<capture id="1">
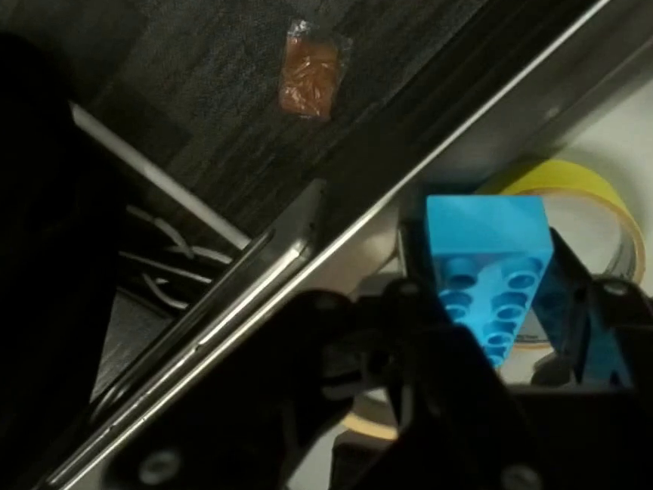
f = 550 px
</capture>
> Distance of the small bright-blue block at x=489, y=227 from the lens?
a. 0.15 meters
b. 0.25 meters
a
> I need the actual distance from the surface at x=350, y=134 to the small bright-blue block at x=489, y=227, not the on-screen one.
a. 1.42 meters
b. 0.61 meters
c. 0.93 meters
c
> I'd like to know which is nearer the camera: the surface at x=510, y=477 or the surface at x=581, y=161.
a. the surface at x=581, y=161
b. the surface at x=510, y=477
b
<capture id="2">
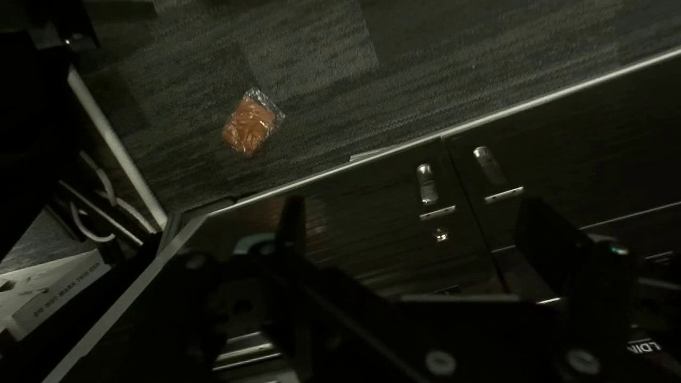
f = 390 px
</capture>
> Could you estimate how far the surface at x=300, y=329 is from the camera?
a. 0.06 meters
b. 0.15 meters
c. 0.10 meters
c
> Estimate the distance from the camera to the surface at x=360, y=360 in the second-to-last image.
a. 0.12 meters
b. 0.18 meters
a
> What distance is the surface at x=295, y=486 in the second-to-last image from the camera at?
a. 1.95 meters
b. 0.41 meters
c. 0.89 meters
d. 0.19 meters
b
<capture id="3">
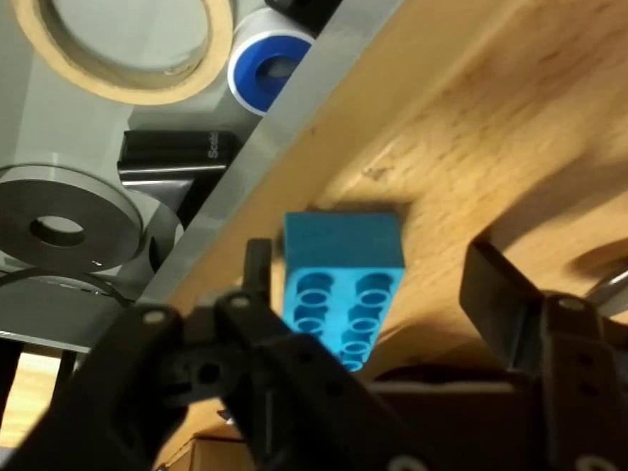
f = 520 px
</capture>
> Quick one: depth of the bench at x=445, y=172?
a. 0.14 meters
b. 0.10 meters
a
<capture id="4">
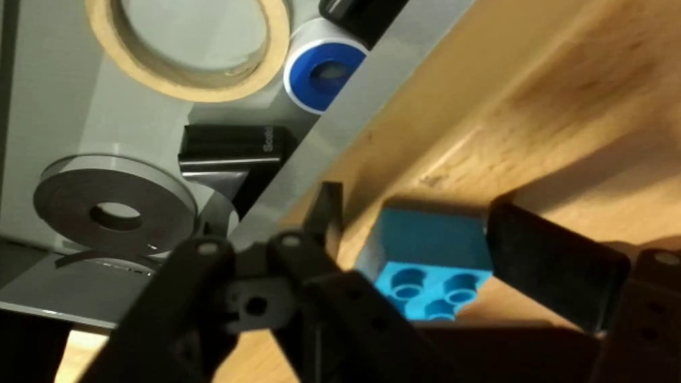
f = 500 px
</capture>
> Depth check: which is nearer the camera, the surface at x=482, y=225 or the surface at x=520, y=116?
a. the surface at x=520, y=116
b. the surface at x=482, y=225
a
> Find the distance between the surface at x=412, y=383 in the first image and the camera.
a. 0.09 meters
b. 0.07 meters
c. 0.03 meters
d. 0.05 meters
a
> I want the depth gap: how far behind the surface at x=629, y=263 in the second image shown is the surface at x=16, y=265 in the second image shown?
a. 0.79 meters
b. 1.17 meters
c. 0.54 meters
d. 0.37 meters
b
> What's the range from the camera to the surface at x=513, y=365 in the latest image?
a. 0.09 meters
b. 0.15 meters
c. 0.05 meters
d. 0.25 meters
a
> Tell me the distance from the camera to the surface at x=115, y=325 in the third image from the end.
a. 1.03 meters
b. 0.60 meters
b
